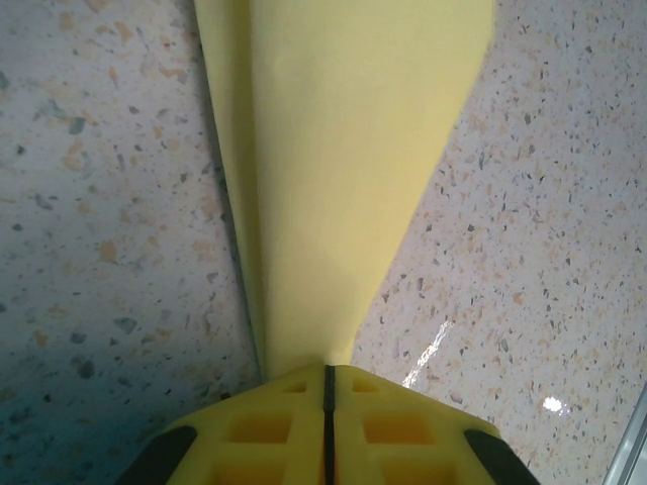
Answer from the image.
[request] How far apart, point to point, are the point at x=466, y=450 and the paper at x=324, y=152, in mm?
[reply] 60
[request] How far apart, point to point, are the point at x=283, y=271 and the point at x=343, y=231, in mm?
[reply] 16
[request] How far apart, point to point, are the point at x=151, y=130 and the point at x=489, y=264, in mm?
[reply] 105
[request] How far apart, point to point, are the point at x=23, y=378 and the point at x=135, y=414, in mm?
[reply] 20
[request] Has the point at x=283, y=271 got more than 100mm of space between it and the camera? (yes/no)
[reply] No.
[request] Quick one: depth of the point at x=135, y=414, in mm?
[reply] 74
